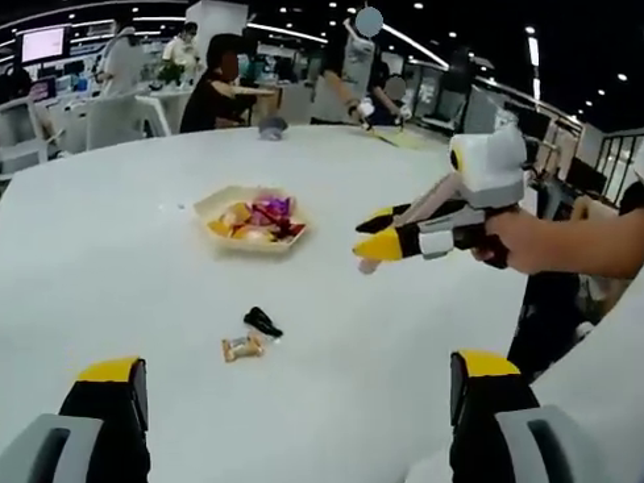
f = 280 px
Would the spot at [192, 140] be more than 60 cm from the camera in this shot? yep
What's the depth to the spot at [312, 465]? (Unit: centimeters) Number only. 19.2
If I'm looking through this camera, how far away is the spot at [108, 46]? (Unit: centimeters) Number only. 120.1
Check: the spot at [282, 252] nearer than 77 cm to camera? yep
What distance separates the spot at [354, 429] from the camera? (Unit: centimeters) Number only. 22.9
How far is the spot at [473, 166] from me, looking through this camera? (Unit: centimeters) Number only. 22.3
